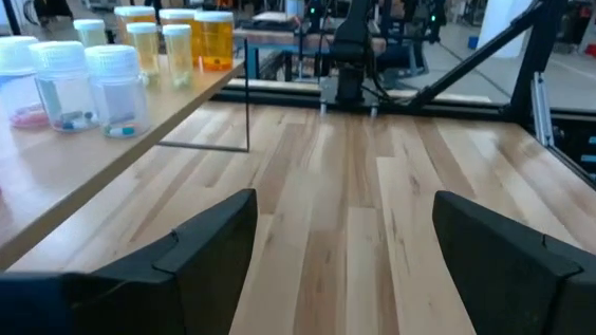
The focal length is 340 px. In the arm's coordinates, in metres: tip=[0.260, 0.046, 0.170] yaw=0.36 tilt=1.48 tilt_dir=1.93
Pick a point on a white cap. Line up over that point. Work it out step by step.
White cap: at (113, 66)
Spot straight below the gripper: below the image
Error right in the image ≈ -0.154 m
Error up in the image ≈ 0.142 m
Image right, in the arm's axes = (cos(yaw), sin(yaw)) = (cos(0.36), sin(0.36)) = (0.936, 0.352)
Image up, in the arm's axes = (-sin(yaw), cos(yaw)) = (-0.352, 0.936)
Move = error right · image right + error up · image up = -0.154 · (0.936, 0.352) + 0.142 · (-0.352, 0.936) = (-0.194, 0.079) m
Goal = tip + move = (0.260, 0.046) + (-0.194, 0.079) = (0.066, 0.125) m
Length of the move = √((-0.194)² + 0.079²) = 0.209 m
Already lined up (within 0.02 m)? 0.209 ≥ 0.02, so no
